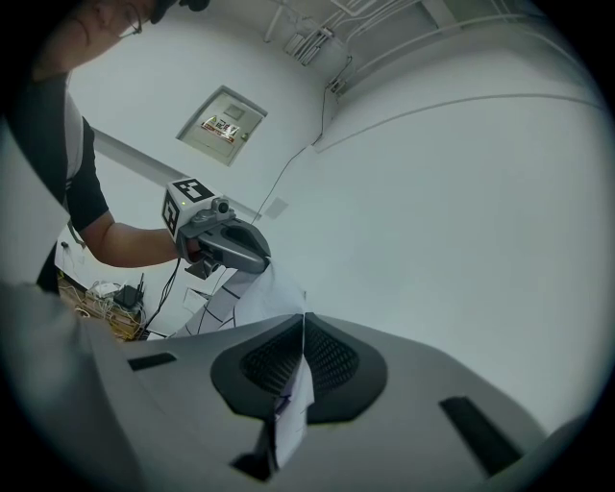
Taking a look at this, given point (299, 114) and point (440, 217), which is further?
point (299, 114)

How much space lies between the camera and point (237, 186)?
983 mm

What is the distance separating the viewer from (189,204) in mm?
170

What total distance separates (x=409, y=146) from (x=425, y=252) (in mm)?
415

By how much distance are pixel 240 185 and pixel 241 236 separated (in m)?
0.970

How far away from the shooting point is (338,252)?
48.5 centimetres

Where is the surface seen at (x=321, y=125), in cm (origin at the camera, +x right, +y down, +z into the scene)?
(13.1, -114.9, 115.8)

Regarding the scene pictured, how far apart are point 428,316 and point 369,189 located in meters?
0.438

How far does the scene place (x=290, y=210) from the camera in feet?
3.048

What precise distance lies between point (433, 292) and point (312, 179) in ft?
2.822

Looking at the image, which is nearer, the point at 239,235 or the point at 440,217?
the point at 239,235

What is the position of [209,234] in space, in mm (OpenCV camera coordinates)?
(-141, -15, 184)

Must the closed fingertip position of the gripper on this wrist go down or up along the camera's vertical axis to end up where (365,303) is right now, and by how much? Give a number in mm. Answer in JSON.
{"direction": "down", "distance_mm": 93}

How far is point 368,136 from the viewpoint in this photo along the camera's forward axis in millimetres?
624

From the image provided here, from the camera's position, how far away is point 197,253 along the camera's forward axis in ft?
0.632

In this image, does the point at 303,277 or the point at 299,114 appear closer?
the point at 303,277

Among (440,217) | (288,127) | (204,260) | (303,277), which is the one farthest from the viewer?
(288,127)

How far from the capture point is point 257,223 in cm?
115.0

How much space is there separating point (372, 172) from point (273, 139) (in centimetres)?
93.1

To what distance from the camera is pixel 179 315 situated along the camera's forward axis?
98.2 cm

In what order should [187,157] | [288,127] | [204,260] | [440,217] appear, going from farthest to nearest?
[288,127] → [187,157] → [440,217] → [204,260]

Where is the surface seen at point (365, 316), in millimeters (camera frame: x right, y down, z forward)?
(142, 175, 321)

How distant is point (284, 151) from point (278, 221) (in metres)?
0.617

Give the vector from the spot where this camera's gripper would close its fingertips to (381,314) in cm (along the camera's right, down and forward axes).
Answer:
(17.6, 10.7, 18.9)

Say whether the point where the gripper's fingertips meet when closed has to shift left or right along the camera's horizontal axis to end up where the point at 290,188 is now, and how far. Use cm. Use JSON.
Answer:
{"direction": "left", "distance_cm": 11.9}

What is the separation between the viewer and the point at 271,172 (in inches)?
42.19

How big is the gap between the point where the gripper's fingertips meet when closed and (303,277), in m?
0.468
